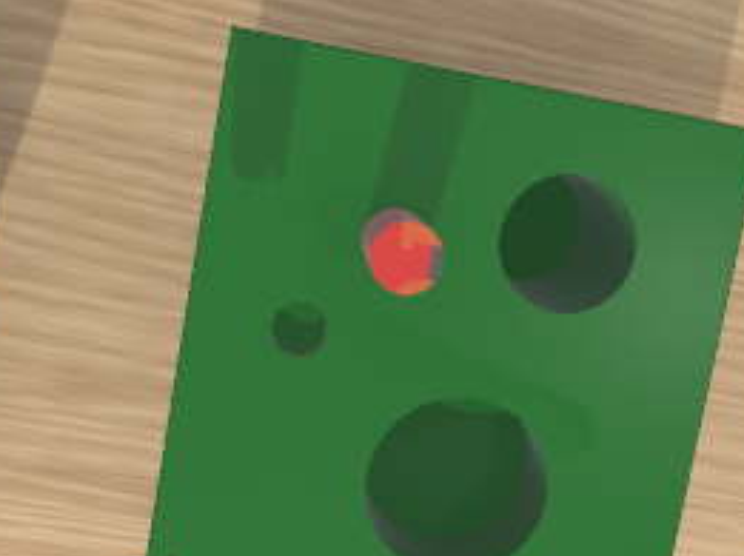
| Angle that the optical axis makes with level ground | 81° |
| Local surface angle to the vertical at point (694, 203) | 90° |
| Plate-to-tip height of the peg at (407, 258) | 2.0 cm |
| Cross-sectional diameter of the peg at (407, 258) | 1.0 cm |
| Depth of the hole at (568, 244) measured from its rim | 3.7 cm |
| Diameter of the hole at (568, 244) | 2.1 cm |
